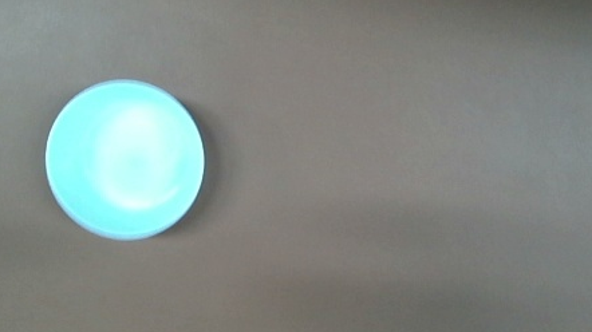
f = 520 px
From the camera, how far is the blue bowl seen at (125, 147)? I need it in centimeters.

42.7

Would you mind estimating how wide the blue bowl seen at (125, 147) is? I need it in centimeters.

12.3

